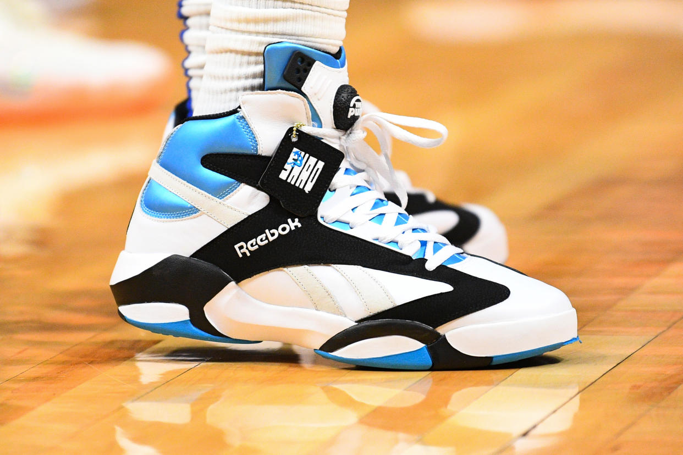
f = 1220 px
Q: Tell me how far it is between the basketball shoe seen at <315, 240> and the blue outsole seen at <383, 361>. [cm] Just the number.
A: 9.6
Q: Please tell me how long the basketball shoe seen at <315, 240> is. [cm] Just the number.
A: 31.8
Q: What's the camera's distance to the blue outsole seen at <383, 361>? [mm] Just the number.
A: 837
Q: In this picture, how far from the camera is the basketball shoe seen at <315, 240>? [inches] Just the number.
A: 33.6
